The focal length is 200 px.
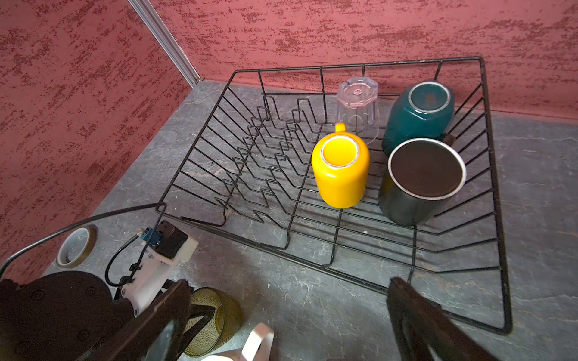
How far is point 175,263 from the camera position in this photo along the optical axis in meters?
0.247

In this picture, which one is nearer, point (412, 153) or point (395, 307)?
point (395, 307)

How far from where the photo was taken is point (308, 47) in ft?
1.516

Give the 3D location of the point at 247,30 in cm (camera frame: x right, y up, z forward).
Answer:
(-9.5, 33.4, 50.0)

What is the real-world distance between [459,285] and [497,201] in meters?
0.135

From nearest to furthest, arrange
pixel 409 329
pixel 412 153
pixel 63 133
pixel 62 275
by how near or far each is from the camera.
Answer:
pixel 409 329
pixel 62 275
pixel 412 153
pixel 63 133

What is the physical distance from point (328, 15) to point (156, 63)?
56.8 cm

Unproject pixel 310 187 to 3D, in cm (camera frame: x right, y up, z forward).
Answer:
(5.0, -2.3, 40.4)

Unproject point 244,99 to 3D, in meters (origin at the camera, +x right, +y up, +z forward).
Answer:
(-0.122, 0.213, 0.605)

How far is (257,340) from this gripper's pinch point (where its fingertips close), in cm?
17.8

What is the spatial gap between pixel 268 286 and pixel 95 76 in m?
0.664

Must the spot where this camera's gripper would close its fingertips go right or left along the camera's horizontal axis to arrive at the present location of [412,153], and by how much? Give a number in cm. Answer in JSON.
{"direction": "right", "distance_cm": 16.0}

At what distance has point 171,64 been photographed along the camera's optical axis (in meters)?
0.696

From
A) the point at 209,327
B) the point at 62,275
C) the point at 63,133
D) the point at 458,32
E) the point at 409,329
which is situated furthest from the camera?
the point at 63,133

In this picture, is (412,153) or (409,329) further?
(412,153)

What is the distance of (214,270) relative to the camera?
381mm

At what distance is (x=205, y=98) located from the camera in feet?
2.183

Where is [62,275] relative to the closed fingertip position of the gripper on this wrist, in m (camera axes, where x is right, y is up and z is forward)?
(-0.169, -0.021, 0.060)

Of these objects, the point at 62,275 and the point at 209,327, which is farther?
the point at 209,327

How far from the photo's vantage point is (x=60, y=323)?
0.461ft

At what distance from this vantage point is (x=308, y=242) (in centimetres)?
35.8

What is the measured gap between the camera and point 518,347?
238 mm

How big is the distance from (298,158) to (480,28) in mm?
349

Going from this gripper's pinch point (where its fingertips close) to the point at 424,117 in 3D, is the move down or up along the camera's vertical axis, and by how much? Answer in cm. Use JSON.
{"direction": "up", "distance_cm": 12.0}

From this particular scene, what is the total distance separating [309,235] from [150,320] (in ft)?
0.950

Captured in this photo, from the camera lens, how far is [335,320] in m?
0.295

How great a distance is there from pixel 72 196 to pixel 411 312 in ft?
2.607
